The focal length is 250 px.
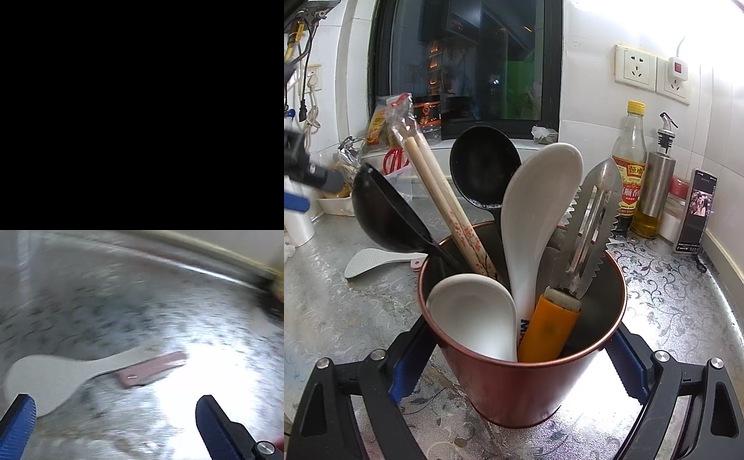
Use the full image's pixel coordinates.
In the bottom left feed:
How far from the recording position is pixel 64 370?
27.8 centimetres

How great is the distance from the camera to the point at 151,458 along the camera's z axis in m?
0.26

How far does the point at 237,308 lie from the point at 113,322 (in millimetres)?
240

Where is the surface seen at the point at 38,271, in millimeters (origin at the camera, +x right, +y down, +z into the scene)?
(-152, -109, 341)

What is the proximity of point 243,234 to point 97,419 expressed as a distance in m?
0.40

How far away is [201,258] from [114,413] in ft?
1.07

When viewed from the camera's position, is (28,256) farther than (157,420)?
Yes

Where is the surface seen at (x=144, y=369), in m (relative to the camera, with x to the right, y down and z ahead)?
(0.003, 0.030, 0.312)

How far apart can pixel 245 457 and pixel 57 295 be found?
12.43 inches

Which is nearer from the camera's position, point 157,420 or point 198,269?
point 157,420

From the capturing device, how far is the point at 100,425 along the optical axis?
26.0 centimetres

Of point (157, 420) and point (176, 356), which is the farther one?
point (176, 356)

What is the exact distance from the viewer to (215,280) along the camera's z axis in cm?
45.9

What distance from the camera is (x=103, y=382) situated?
11.28 inches

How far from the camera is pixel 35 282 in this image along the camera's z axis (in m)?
0.33

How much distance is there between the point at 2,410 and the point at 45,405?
1.89 inches

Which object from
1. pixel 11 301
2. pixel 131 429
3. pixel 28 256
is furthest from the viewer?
pixel 28 256

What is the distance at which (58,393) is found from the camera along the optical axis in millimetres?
262

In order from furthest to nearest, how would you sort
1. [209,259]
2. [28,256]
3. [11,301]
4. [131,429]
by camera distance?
[209,259] > [28,256] > [11,301] > [131,429]

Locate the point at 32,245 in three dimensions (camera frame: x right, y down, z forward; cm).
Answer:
(-16.9, -15.7, 34.7)

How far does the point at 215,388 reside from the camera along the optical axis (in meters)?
0.33

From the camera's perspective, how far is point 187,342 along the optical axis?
1.178 feet

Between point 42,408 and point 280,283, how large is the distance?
17.98 inches
